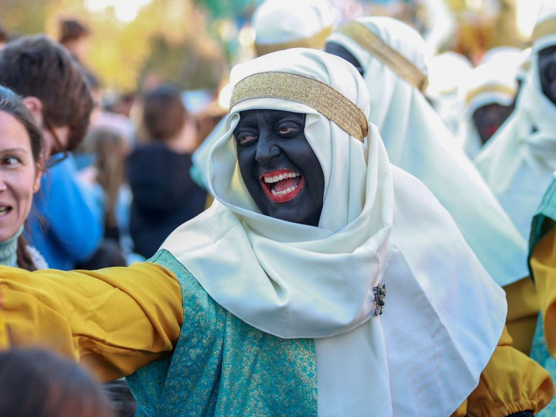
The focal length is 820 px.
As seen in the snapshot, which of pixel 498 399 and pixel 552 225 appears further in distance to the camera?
pixel 552 225

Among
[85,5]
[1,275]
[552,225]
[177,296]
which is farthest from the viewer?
[85,5]

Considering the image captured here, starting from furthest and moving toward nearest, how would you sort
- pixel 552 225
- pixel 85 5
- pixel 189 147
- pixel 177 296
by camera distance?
pixel 85 5 → pixel 189 147 → pixel 552 225 → pixel 177 296

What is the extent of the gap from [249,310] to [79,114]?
1705mm

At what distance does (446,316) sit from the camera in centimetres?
297

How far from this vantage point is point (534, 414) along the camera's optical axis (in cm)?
309

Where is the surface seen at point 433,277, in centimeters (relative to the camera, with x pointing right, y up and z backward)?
(57, -25, -299)

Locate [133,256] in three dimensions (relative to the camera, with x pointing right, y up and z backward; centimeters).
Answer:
(-111, -37, -623)

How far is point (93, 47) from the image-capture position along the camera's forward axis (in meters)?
29.1

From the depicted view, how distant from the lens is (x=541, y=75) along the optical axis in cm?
490

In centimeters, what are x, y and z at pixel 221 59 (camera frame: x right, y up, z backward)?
(-213, 560, -3067)

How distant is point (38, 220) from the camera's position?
12.8 ft

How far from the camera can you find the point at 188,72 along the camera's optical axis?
32976 millimetres

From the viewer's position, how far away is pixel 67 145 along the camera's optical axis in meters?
3.92

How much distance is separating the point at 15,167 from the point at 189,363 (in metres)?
0.97

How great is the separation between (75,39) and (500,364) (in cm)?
535

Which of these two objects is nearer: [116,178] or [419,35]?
[419,35]

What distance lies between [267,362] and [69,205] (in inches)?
78.4

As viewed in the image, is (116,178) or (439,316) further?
(116,178)

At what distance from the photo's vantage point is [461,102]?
7.79m

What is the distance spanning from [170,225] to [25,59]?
282cm

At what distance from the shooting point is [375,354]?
9.04 feet

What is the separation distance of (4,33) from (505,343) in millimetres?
3463
